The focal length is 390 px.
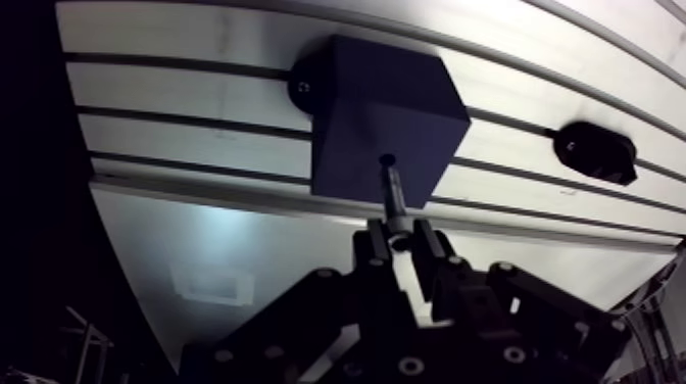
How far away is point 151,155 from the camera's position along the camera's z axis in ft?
1.001

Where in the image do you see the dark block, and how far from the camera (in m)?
(358, 111), 0.193 m

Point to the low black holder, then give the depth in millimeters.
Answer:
[596, 151], 275 millimeters

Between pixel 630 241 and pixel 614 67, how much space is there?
315mm

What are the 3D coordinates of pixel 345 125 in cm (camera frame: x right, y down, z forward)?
(0.9, -3.6, 19.9)

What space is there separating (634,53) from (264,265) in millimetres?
408

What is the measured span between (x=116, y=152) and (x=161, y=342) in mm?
446

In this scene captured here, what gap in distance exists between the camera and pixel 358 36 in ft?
0.760

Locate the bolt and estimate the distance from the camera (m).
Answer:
(394, 192), 0.185 m

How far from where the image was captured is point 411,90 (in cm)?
20.5

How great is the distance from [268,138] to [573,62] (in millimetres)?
240

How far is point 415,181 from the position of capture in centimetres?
23.0

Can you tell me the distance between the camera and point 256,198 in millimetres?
342

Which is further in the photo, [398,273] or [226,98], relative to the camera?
[398,273]

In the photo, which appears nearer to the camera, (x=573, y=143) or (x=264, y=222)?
(x=573, y=143)

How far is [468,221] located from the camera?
37.5 centimetres

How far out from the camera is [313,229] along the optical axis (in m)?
0.362

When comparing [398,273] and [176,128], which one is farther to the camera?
[398,273]

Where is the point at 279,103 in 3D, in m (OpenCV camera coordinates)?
(-0.035, -0.065, 0.271)

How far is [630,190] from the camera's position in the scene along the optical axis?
13.46 inches
